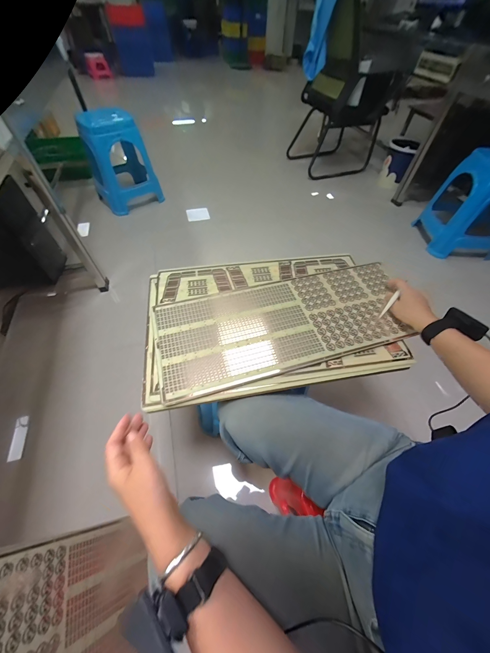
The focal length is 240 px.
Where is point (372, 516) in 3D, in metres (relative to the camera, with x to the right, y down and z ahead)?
(0.181, 0.270, 0.347)

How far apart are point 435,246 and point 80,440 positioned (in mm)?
1840

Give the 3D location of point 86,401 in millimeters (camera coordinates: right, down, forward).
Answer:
(-607, 286, 934)

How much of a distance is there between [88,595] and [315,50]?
2.288m

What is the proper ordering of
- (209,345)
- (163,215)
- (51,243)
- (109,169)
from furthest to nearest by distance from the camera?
(163,215)
(109,169)
(51,243)
(209,345)

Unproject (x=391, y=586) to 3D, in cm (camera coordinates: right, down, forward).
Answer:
(15.3, 27.1, 25.4)

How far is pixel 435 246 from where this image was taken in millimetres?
1284

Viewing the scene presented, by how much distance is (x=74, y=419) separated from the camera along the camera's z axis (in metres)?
0.906

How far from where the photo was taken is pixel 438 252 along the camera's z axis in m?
1.305

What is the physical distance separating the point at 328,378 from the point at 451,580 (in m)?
0.288

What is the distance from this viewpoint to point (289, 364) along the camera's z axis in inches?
18.51

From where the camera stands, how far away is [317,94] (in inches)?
60.20

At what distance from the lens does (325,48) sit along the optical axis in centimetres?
129.4

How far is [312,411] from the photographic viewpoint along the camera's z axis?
461 mm

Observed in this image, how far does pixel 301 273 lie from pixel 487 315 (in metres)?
1.292

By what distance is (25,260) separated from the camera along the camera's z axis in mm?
1089

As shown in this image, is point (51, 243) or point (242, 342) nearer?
point (242, 342)

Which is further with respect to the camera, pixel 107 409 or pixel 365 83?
pixel 365 83

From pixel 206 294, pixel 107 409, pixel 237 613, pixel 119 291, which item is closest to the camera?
pixel 237 613

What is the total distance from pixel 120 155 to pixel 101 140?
27.2 cm

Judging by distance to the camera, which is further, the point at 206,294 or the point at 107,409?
the point at 107,409

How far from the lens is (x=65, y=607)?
392 millimetres

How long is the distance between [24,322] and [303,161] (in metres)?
2.319
